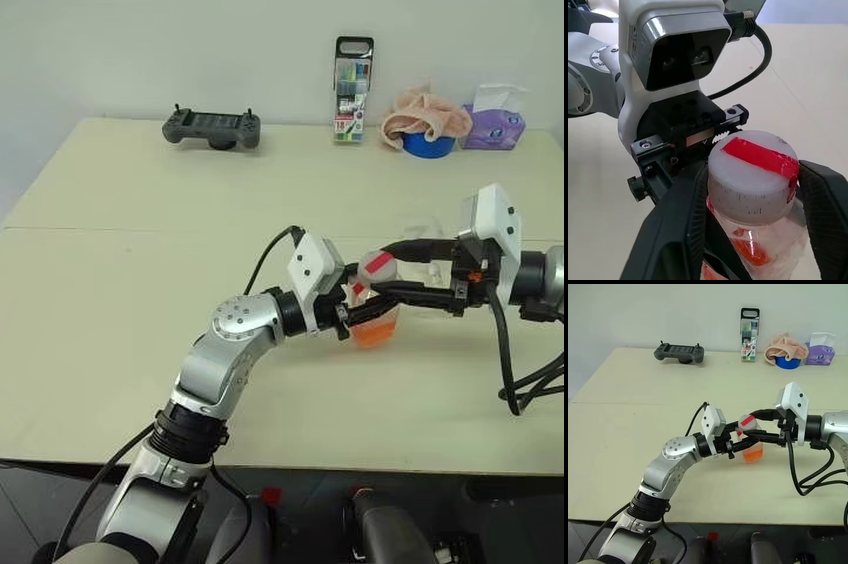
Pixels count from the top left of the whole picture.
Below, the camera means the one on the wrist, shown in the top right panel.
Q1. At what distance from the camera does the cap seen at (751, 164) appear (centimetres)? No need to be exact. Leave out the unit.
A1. 10

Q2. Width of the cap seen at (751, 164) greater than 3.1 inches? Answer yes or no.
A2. No.

